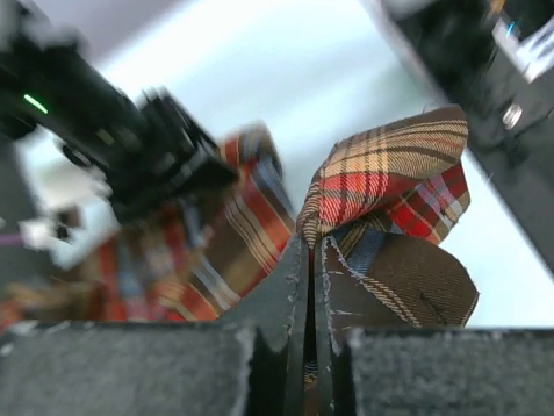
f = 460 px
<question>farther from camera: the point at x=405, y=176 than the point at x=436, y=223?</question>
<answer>no</answer>
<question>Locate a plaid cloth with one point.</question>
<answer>x=389, y=178</answer>
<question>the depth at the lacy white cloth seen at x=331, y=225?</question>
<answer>The camera can't see the lacy white cloth from here.</answer>
